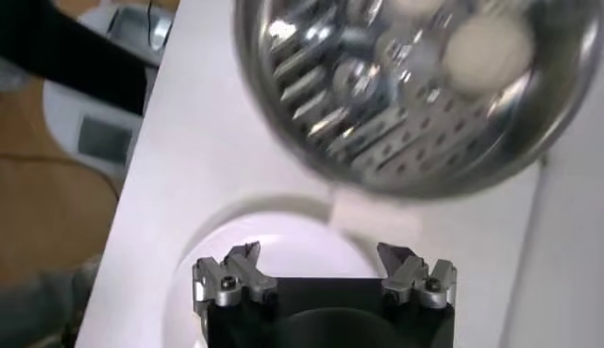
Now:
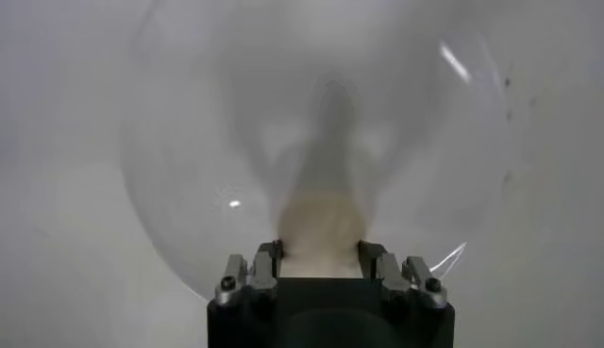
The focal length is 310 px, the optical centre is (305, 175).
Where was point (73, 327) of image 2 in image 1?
out of view
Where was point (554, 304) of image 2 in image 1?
out of view
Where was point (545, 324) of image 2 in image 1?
out of view
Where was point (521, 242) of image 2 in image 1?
out of view
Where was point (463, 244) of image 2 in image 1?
out of view
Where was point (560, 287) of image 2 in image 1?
out of view
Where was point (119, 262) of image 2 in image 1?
out of view
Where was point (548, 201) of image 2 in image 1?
out of view
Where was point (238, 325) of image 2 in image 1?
on the gripper
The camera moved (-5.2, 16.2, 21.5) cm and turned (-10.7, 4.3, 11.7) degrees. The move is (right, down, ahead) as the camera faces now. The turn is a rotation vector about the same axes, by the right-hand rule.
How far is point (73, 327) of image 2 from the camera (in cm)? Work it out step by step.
Same point in image 1: out of view, so can't triangulate
Estimated depth: about 26.2 cm
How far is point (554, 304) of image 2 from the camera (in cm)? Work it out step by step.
Same point in image 1: out of view, so can't triangulate
Estimated depth: about 30.2 cm
